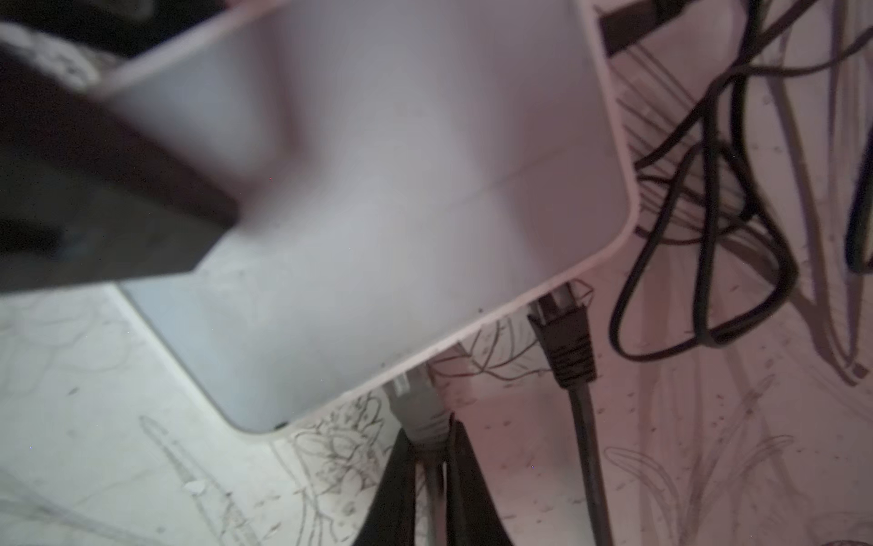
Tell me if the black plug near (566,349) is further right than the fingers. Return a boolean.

True

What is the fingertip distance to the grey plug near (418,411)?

Distance is 1.7 centimeters.

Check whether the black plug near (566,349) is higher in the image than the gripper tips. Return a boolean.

True.

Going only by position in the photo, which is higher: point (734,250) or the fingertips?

Point (734,250) is higher in the photo.

